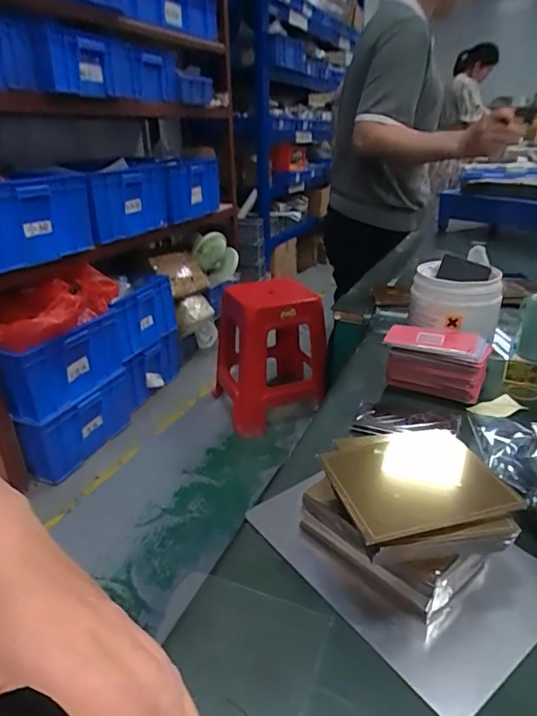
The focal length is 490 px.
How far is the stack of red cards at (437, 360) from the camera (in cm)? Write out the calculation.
Edges: (383, 342), (487, 368)
Physical size ≈ 11.1 cm
Size in the image = √((487 − 383)² + (368 − 342)²) = 107 px
Distance = focal length × physical size ÷ size in the image = 490 × 11.1 ÷ 107 = 50.8 cm
